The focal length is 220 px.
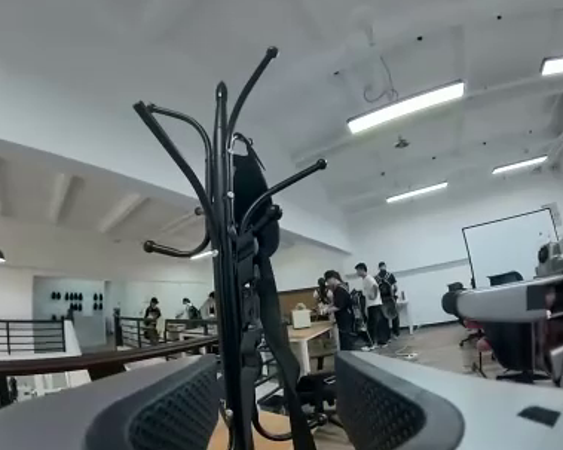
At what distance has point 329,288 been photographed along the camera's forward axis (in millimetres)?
3444

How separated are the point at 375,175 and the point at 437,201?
1753mm

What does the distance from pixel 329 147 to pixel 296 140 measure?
1.838 ft

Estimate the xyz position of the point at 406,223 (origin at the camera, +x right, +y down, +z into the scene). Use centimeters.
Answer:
(293.6, -7.2, 491.7)

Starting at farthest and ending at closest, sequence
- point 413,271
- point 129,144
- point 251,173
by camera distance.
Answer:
1. point 413,271
2. point 129,144
3. point 251,173

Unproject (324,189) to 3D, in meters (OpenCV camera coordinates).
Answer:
(0.913, -0.766, 4.734)

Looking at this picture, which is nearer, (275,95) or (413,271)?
(275,95)

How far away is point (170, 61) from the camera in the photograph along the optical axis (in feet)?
6.419

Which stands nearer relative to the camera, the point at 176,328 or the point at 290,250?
the point at 176,328

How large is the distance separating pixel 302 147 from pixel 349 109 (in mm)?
972

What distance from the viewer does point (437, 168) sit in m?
4.250

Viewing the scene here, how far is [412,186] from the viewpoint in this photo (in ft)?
15.990

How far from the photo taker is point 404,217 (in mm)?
4959

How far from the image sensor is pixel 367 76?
2454 millimetres

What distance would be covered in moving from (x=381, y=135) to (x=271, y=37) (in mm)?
2272

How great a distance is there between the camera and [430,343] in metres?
3.395

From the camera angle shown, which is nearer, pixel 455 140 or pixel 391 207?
pixel 455 140

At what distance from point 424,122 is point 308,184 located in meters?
2.220

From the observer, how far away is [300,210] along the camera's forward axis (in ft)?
11.778

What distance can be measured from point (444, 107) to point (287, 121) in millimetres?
2411

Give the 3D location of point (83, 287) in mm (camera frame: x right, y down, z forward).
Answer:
(-5236, 1546, 4643)

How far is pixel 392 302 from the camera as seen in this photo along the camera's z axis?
14.192 feet

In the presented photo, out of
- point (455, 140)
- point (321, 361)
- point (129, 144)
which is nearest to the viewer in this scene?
point (129, 144)
